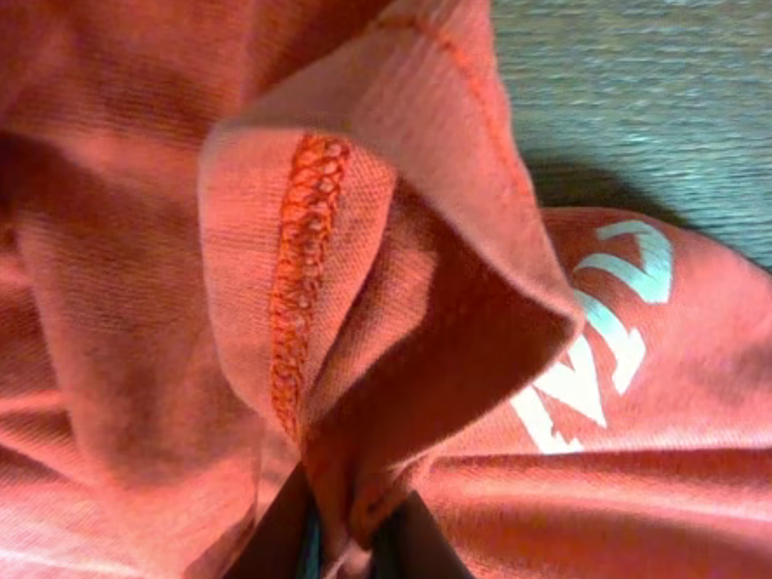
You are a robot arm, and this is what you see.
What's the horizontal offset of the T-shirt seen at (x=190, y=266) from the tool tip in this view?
2.6 cm to the left
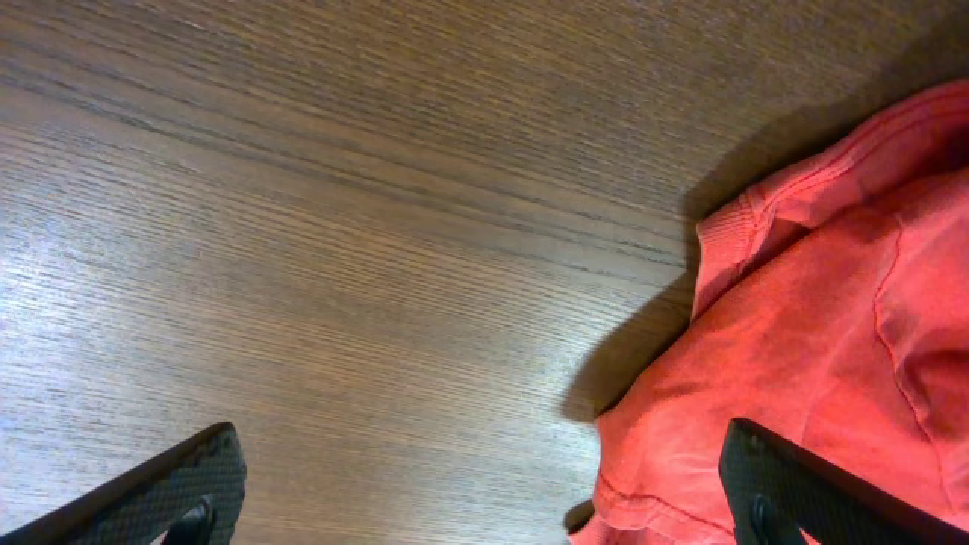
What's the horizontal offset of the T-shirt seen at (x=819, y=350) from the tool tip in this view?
12.2 cm to the right
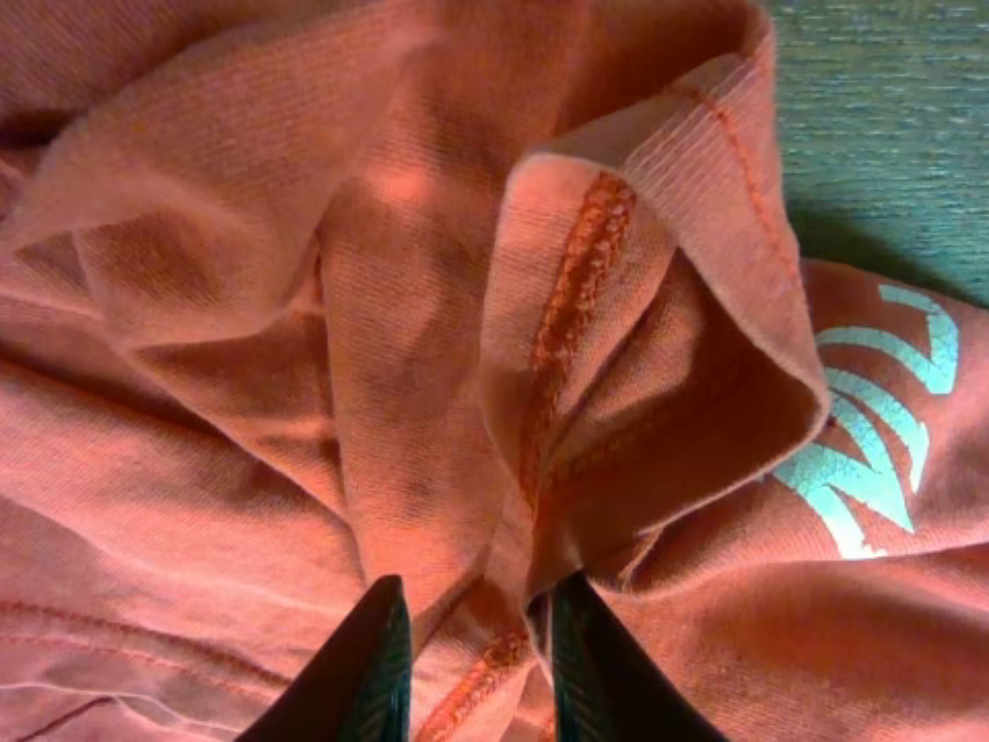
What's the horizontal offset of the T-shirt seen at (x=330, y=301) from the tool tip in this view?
2.5 cm to the left
